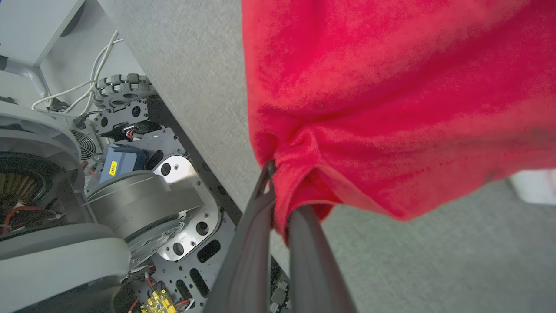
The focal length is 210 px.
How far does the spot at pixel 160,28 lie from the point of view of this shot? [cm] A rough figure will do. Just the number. 18
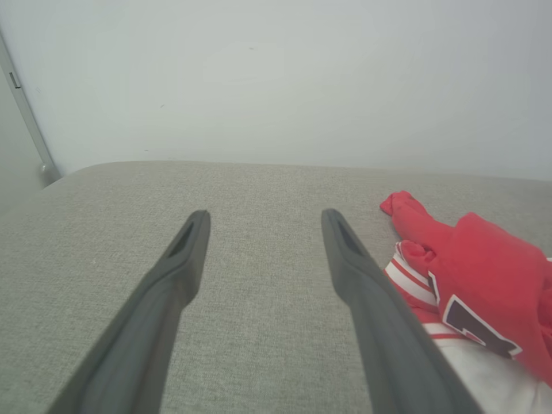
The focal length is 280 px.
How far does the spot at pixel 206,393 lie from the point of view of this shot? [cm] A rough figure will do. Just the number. 18
